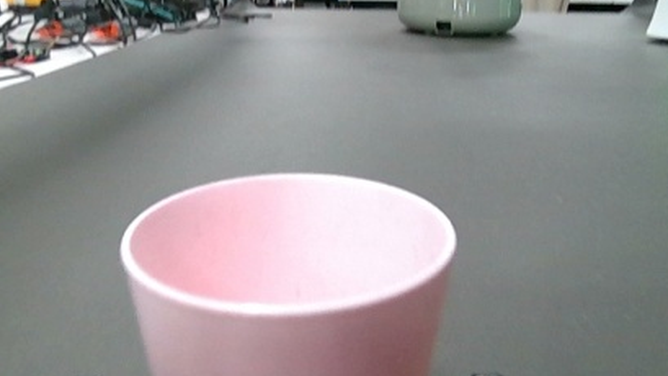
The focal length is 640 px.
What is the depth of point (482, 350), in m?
0.238
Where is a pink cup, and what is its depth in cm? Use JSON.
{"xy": [288, 291], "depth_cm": 18.0}
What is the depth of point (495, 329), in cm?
25.1
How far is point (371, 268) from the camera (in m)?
0.172
